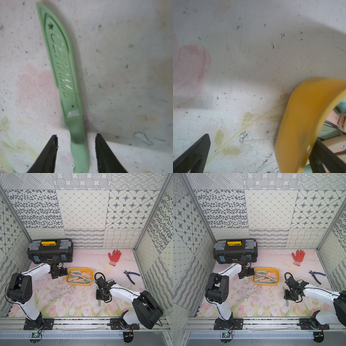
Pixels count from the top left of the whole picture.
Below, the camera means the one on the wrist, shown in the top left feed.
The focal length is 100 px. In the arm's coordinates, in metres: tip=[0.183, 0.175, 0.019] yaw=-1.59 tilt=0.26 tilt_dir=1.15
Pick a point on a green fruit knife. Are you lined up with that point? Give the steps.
Green fruit knife: at (64, 72)
Spot straight below the gripper: (75, 140)
Gap right in the picture ≈ -0.010 m
Gap up in the picture ≈ 0.064 m
Picture right, in the arm's axes = (cos(yaw), sin(yaw)) = (cos(-1.59), sin(-1.59)) = (-0.019, -1.000)
Picture up, in the arm's axes = (-sin(yaw), cos(yaw)) = (1.000, -0.019)
Move = gap right · picture right + gap up · picture up = -0.010 · (-0.019, -1.000) + 0.064 · (1.000, -0.019) = (0.064, 0.009) m
Goal = tip + move = (0.183, 0.175) + (0.064, 0.009) = (0.247, 0.184) m
Distance to move = √(0.064² + 0.009²) = 0.065 m
Lined up (within 0.02 m)? 0.065 ≥ 0.02, so no
